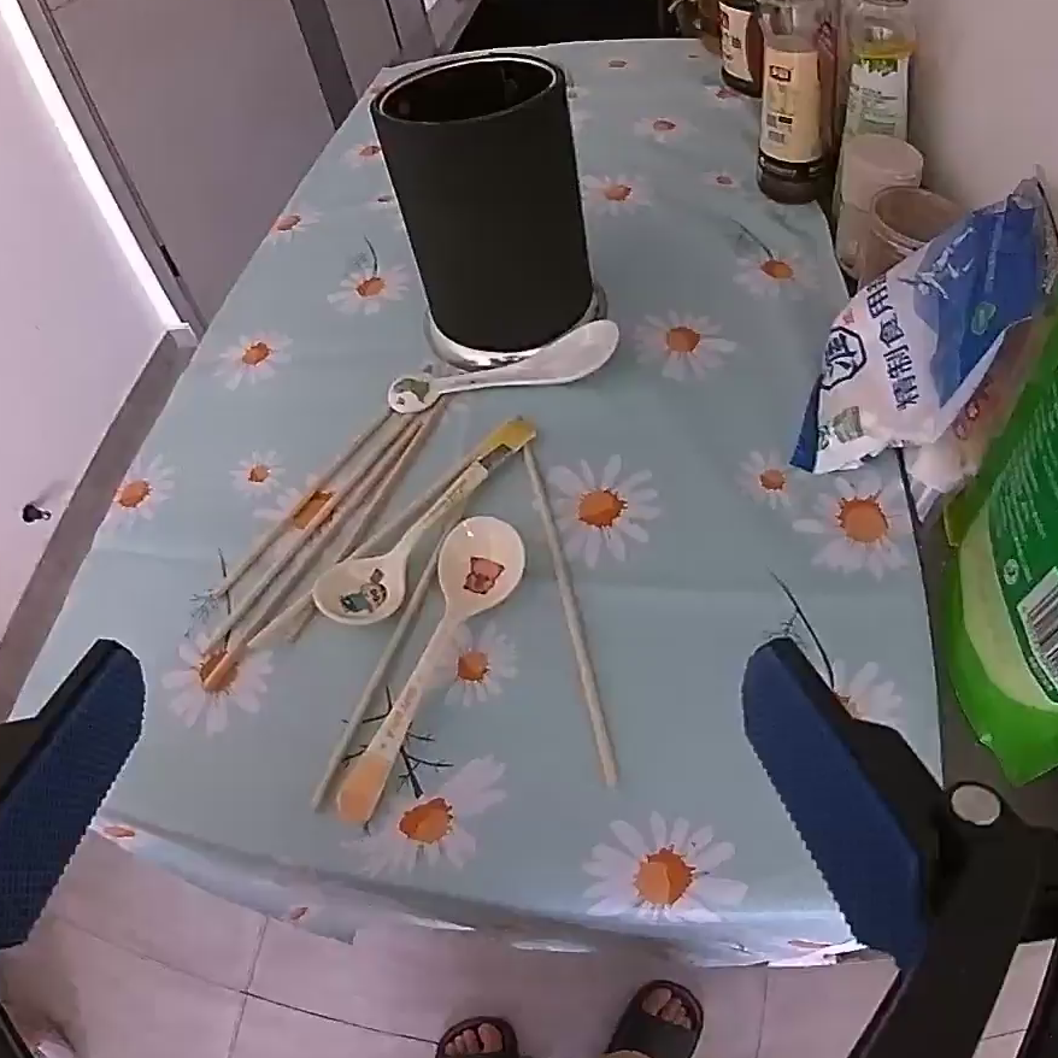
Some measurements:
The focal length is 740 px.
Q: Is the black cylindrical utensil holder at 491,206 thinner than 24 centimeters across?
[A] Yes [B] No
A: [A]
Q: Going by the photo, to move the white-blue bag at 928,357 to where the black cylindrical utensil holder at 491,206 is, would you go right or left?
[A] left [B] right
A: [A]
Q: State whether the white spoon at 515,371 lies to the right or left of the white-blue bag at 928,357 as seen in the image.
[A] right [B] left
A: [B]
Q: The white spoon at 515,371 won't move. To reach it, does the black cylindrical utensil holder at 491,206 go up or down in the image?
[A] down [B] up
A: [A]
